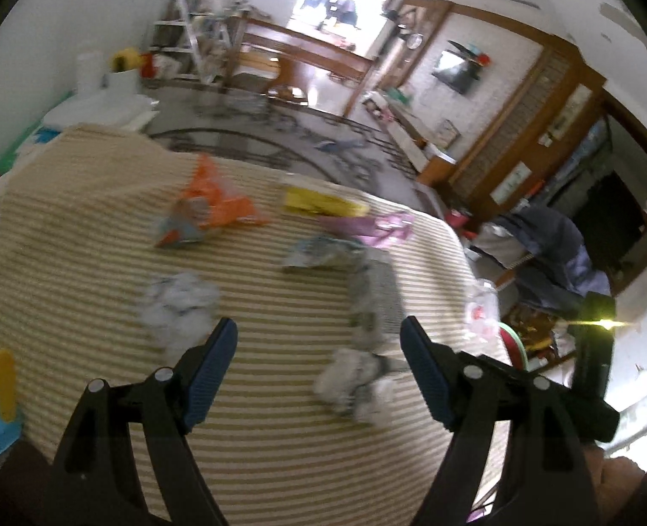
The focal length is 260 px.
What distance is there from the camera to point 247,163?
0.367 metres

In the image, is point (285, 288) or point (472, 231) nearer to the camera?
point (285, 288)

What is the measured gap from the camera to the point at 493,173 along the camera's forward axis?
201.8cm

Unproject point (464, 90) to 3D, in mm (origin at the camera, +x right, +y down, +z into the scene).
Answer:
(1664, -1992, 2234)

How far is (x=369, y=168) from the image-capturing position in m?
0.532

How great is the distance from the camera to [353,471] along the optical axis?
18.7cm

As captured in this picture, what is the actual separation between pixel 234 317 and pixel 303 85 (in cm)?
67.3

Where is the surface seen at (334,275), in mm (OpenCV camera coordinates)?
(13, 15, 316)

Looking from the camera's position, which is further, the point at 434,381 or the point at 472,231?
the point at 472,231

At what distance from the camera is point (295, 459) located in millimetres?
178

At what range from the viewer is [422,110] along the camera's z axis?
9.473 ft

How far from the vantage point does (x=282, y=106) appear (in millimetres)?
558

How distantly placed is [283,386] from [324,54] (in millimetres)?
761

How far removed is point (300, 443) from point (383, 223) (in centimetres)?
29.9

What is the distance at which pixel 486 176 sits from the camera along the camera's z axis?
2080 millimetres

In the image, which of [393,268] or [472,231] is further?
[472,231]

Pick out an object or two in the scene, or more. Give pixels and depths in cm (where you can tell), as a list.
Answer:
- crumpled white tissue wad (355, 385)
- striped beige tablecloth (278, 452): 17.6 cm
- orange plastic bag (215, 198): 23.5 cm
- yellow wrapper (321, 202): 33.2 cm

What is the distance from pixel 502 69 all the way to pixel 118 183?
3288 mm
